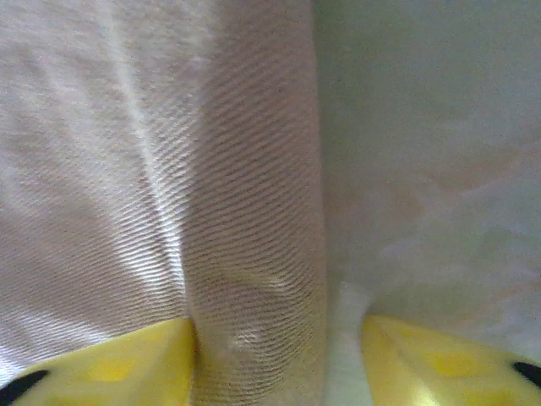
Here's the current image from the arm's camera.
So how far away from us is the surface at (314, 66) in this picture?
0.072m

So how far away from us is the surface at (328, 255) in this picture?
0.086m

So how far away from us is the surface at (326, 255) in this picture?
0.087m

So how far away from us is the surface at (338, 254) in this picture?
0.085m

